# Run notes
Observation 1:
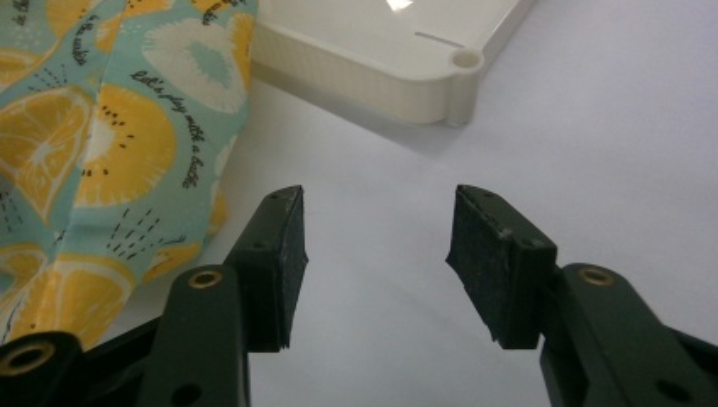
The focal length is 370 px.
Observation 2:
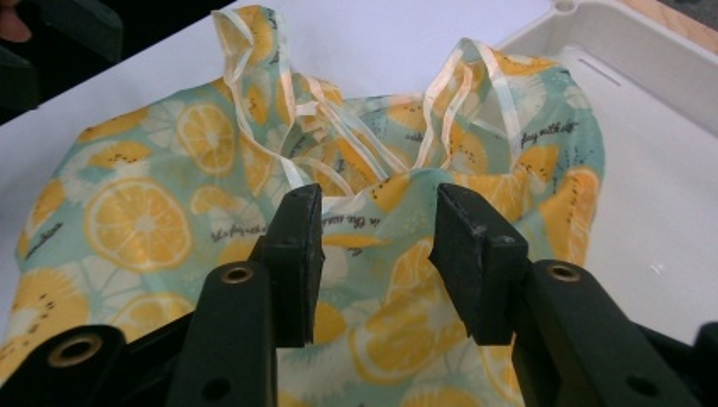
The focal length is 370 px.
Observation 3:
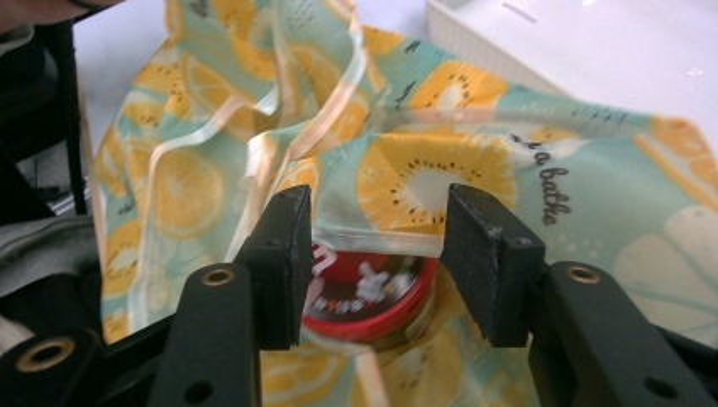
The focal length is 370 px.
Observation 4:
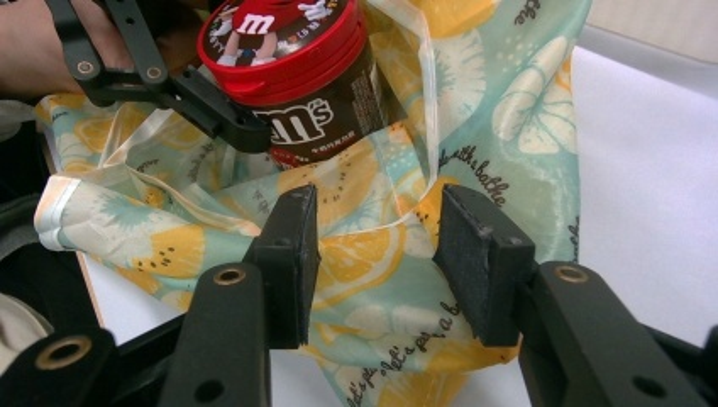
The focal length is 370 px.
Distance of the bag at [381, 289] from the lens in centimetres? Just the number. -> 11.8
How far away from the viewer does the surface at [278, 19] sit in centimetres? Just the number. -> 13.2
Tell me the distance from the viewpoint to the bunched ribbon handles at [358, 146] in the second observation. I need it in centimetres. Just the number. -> 20.4
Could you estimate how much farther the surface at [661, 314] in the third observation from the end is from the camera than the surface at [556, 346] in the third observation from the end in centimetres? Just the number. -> 13.5
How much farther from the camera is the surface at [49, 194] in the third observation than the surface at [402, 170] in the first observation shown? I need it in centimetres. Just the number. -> 95.9
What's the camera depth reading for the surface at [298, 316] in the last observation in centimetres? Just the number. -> 7.1
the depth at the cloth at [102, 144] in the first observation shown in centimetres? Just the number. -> 11.8
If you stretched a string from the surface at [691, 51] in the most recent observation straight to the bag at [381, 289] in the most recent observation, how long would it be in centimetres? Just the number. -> 17.4
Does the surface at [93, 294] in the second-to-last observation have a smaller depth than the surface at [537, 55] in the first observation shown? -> no
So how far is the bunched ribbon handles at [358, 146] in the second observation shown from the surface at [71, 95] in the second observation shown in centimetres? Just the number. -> 32.7
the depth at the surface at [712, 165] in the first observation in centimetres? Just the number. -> 16.6
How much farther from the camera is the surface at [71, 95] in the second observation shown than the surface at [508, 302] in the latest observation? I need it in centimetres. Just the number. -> 28.0
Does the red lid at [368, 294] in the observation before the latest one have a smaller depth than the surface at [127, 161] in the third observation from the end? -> yes
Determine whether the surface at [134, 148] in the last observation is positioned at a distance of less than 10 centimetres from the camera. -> no
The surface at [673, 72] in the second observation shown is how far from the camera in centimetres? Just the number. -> 23.0
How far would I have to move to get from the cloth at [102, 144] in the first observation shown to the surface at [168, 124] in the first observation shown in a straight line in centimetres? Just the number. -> 2.3
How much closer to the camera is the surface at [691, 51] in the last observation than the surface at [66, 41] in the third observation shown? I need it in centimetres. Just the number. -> 17.9
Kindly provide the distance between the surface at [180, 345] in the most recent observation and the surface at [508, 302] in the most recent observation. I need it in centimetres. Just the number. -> 6.2
